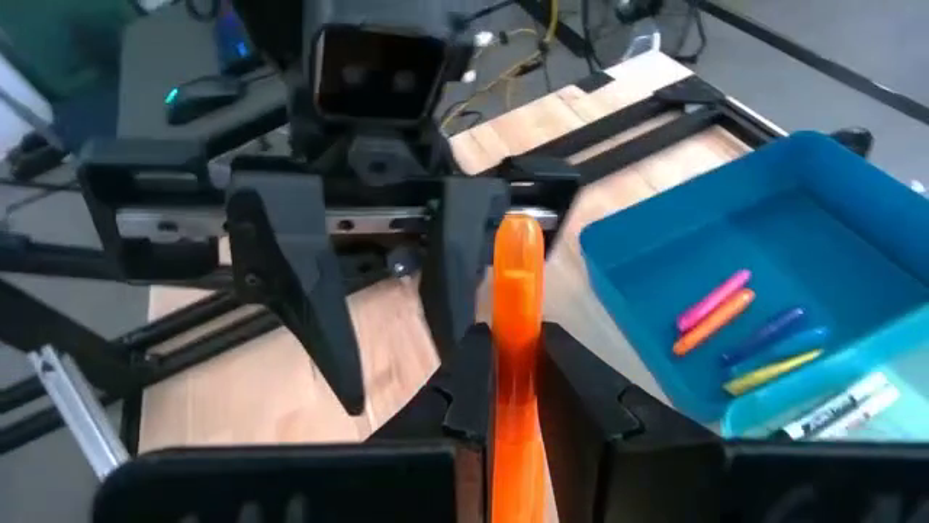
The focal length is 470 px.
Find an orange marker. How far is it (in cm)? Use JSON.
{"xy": [736, 302], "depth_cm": 40.9}
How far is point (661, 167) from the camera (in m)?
0.54
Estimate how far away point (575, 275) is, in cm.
47.6
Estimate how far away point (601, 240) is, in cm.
44.0
